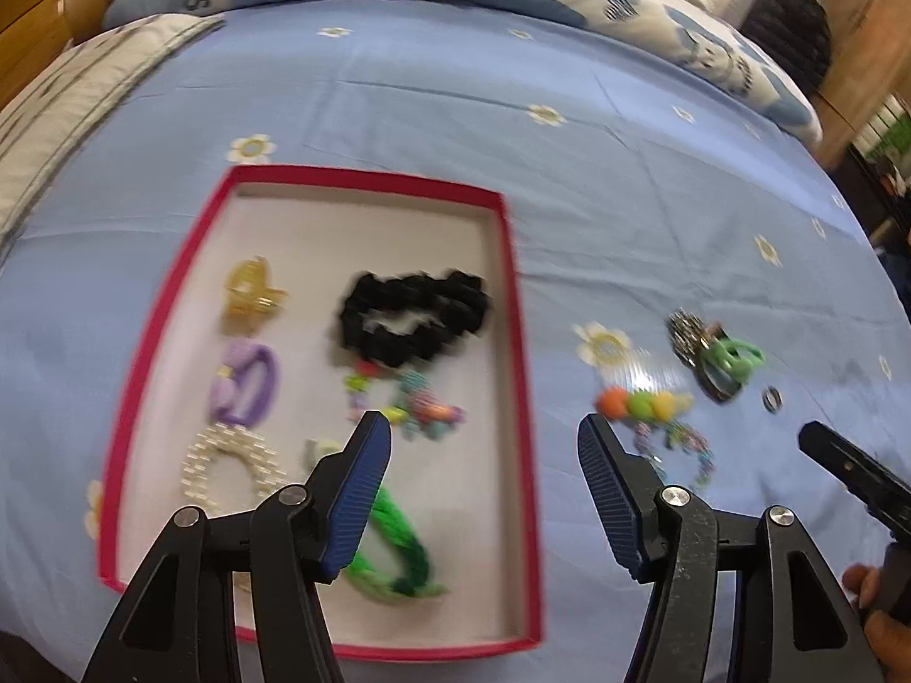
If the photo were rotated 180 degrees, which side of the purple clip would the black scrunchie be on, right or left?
Left
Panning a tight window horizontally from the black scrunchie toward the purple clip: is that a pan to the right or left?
Left
